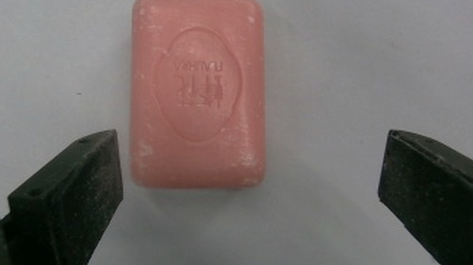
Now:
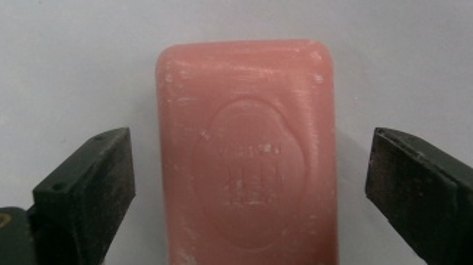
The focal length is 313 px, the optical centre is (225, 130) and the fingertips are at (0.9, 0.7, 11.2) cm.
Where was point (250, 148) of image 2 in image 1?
[199, 64]
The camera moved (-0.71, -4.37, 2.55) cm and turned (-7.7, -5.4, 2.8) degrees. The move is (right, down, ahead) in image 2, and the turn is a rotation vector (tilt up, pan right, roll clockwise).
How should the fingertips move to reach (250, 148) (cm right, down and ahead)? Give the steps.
Match in image 1: (199, 64)
Lens distortion: small
Without the rotation = (199, 64) rotated by (7.7, 5.4, -2.8) degrees = (224, 20)
Disparity in y = 20 - 148 = -128 px
Pixels from centre = 20 - 130 = -110 px
Depth = (focal length * move down - pixels from centre * move ahead) / disparity = (313 * (-4.37) - (-110) * 2.55) / (-128) = (-1367.81 - (-280.5)) / (-128) = -1087.31 / (-128) = 8.5 cm
Right of the camera = (x - centre x) * depth / focal length = (250 - 225) * 8.5 / 313 = 0.7 cm
Down from the camera = (y - centre y) * depth / focal length = (148 - 130) * 8.5 / 313 = 0.5 cm
Offset = (right, down, depth) - fingertips = (0.7, 0.5, 8.5) - (0.9, 0.7, 11.2) = (-0.2, -0.2, -2.7) cm
Would the fingertips close on that exact spot? maybe
